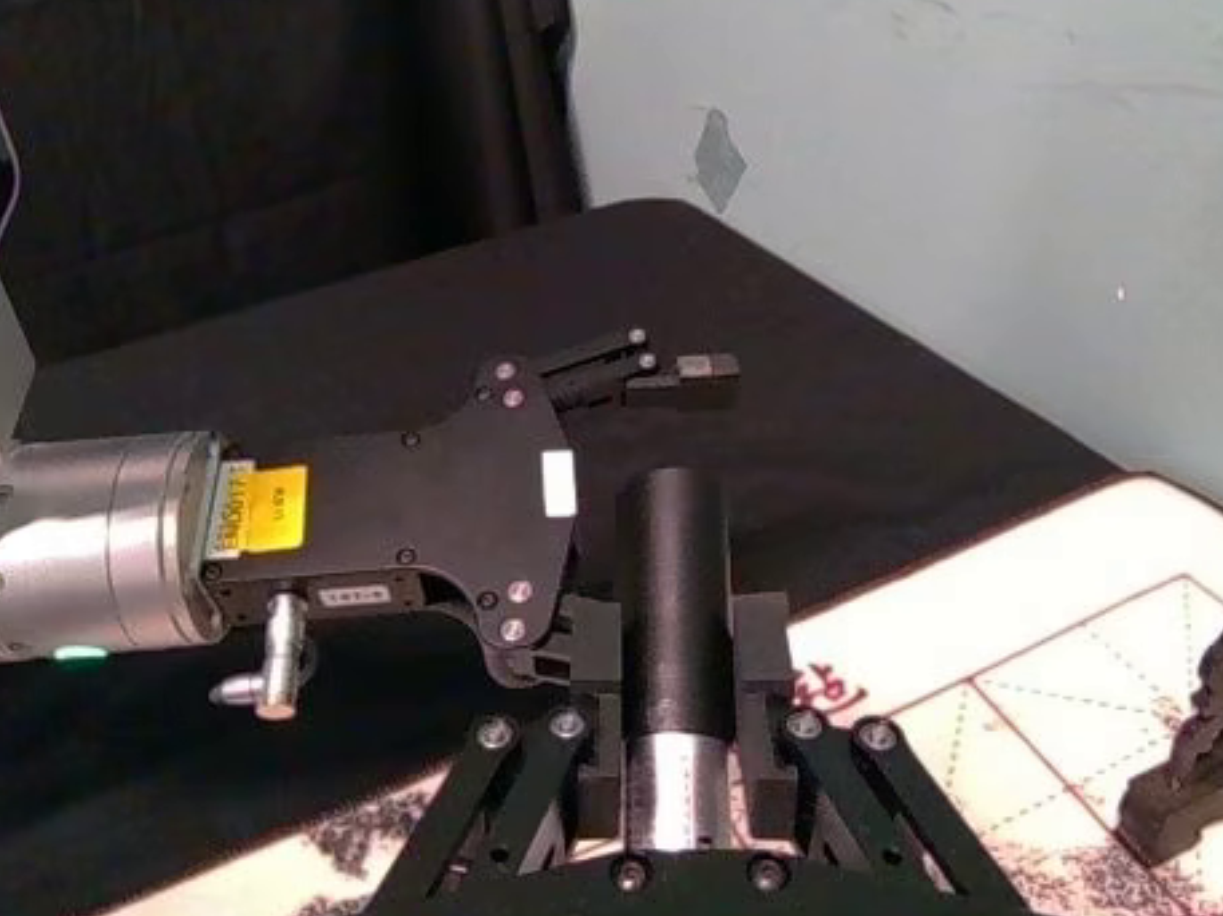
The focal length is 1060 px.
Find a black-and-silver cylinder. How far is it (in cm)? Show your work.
Position in the image: (673, 528)
Edge pixels: (623, 661), (730, 658)
Size in the image = √((730 − 623)² + (661 − 658)²) = 107 px
Real size ≈ 1.6 cm
Depth = focal length × real size / size in the image = 1060 × 1.6 / 107 = 15.9 cm
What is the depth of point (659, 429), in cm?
52.0
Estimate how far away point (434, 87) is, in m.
0.908
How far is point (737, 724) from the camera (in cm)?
14.9
